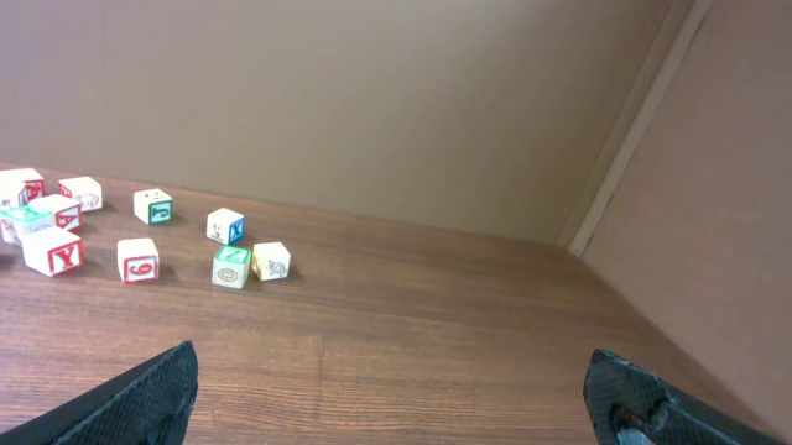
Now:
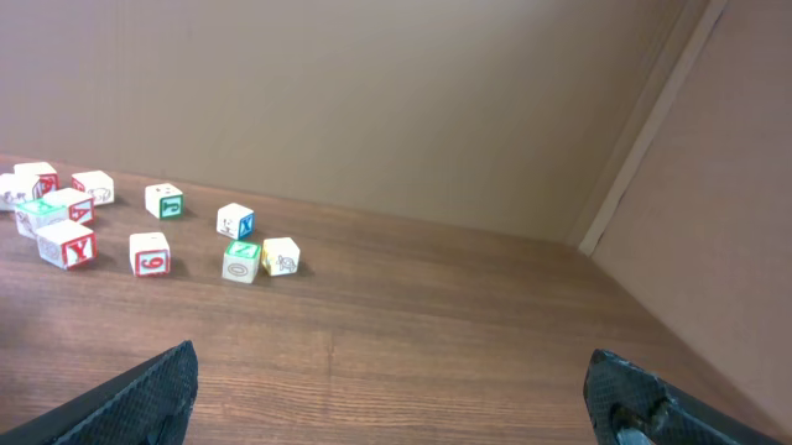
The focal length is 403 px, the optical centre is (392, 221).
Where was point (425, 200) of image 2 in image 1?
[416, 204]
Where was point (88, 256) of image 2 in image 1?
[75, 263]
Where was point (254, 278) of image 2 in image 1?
[244, 283]
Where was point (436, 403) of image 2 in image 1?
[427, 406]
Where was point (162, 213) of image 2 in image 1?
[151, 218]
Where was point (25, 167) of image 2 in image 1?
[11, 173]
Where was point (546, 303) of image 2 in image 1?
[537, 305]
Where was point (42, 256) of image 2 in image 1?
[28, 263]
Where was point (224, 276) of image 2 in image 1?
[214, 281]
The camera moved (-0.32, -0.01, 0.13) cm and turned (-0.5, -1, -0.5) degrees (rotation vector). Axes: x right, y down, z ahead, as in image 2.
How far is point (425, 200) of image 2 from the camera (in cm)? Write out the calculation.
Match in image 1: (416, 204)
Lens distortion: small
Corrected for the turn = (416, 204) rotated by (0.5, 1, 0.5) degrees = (423, 201)
Shift in x = 423 - 425 = -2 px, too small to triangulate
Depth ≈ 66.3 cm
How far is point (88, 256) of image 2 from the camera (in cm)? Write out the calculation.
Match in image 1: (75, 263)
Lens distortion: small
Corrected for the turn = (75, 263) rotated by (0.5, 1, 0.5) degrees = (86, 256)
Shift in x = 86 - 88 = -2 px, too small to triangulate
Depth ≈ 37.5 cm
